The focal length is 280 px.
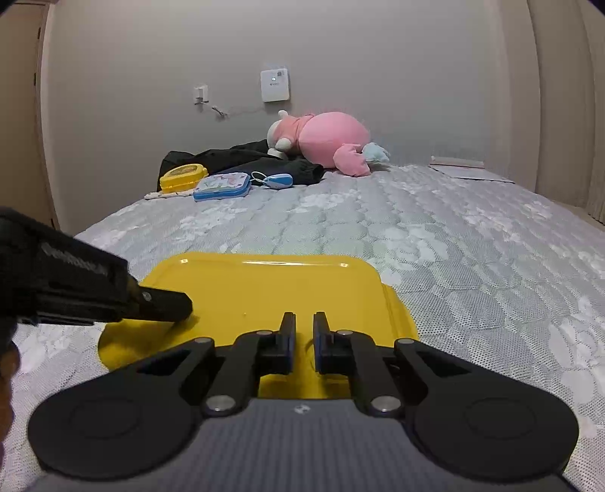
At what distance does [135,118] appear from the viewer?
4.166ft

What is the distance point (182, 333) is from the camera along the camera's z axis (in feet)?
0.510

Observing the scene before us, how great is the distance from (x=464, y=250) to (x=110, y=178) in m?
1.872

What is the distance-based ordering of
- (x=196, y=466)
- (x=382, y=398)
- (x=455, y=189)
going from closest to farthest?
1. (x=196, y=466)
2. (x=382, y=398)
3. (x=455, y=189)

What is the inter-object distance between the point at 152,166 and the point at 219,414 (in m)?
1.662

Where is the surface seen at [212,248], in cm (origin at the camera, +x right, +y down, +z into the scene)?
(-14.2, -1.0, 43.4)

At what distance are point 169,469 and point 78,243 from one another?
0.109 meters

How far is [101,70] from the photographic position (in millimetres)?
1123

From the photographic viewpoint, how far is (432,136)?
1.122 meters

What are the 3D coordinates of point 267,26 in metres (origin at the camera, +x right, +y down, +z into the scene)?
(-0.164, -1.084, 1.002)

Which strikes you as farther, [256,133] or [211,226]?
[256,133]

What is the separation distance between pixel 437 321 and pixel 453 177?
0.841 metres

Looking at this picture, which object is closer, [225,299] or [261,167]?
[225,299]

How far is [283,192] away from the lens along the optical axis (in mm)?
741

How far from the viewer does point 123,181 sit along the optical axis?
1.443m

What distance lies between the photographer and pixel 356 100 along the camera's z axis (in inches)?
44.15

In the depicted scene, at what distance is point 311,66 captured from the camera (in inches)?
42.45

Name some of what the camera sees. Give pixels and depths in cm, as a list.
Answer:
- pink plush toy (325, 140): 92.3 cm
- yellow box (183, 177): 80.1 cm
- blue case (222, 186): 71.4 cm
- small blue pouch (278, 181): 74.9 cm
